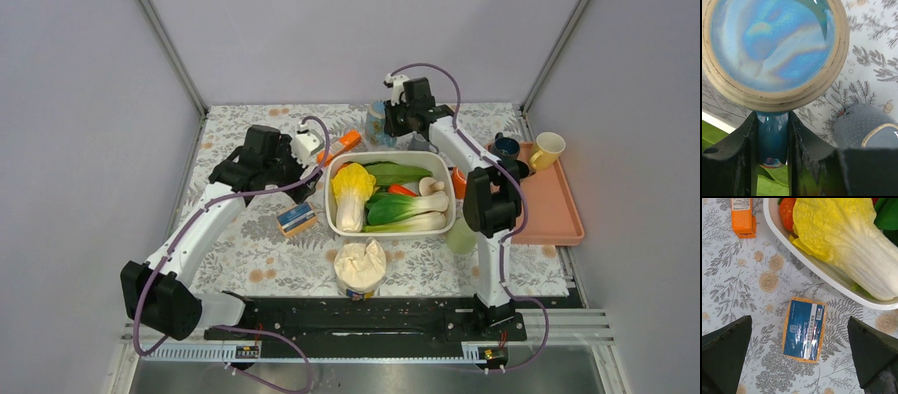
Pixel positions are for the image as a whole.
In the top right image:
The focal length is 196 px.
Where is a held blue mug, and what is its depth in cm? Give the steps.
Pixel: (771, 38)
Endpoints: (705, 74), (838, 74)
Span in pixels = 838 - 705 = 133 px
Actual span ≈ 6.7 cm
Distance from the camera = focal length * actual span / span in pixels = 196 * 6.7 / 133 = 9.9 cm
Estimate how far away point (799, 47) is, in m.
0.100
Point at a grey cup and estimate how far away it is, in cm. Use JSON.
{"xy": [856, 124], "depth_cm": 20.1}
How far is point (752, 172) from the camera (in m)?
0.102
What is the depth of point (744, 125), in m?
0.110
